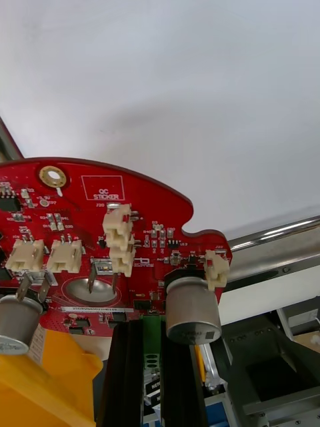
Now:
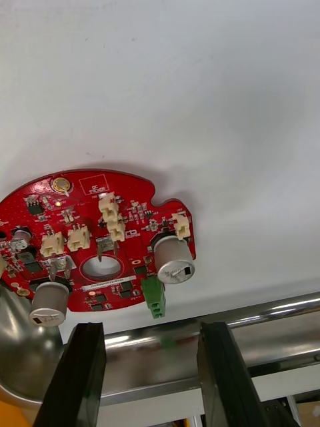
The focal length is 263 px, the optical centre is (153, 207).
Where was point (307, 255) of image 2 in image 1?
[276, 195]
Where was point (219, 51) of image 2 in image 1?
[195, 48]
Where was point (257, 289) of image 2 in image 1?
[240, 224]
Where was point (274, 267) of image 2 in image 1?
[251, 207]
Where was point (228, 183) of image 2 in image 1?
[210, 145]
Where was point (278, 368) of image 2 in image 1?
[257, 279]
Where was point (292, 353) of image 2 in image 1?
[267, 268]
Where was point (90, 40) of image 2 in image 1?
[100, 50]
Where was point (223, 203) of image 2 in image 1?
[208, 160]
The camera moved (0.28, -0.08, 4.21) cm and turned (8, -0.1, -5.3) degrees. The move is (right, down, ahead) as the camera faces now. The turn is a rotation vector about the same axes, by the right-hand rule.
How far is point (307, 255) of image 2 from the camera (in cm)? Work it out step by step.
Same point in image 1: (276, 195)
Lens distortion: small
Corrected for the turn = (276, 195) rotated by (-8, 0.1, 5.3) degrees = (276, 243)
Disparity in x = 276 - 307 = -31 px
Pixels from centre = 276 - 153 = 123 px
Depth = (focal length · move right - pixels from centre · move ahead) / disparity = (263 · 0.28 - 123 · 4.21) / (-31) = (73.64 - 517.83) / (-31) = -444.19 / (-31) = 14.3 cm
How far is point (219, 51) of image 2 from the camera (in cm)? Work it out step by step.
Same point in image 1: (195, 48)
Lens distortion: small
Corrected for the turn = (195, 48) rotated by (-8, 0.1, 5.3) degrees = (204, 99)
Disparity in y = 99 - 51 = 48 px
Pixels from centre = 99 - 207 = -108 px
Depth = (focal length · move down - pixels from centre · move ahead) / disparity = (263 · (-0.08) - (-108) · 4.21) / 48 = (-21.04 - (-454.68)) / 48 = 433.64 / 48 = 9.0 cm
